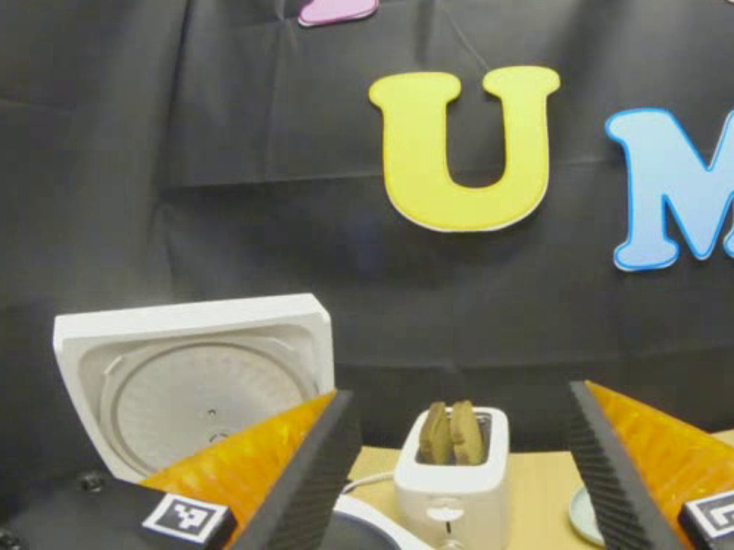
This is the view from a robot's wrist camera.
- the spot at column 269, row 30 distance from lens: 922 mm
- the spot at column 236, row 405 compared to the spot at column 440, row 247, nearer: the spot at column 236, row 405
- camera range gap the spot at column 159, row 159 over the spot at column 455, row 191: 168 mm
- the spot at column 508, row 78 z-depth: 761 mm
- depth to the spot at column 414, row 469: 556 mm
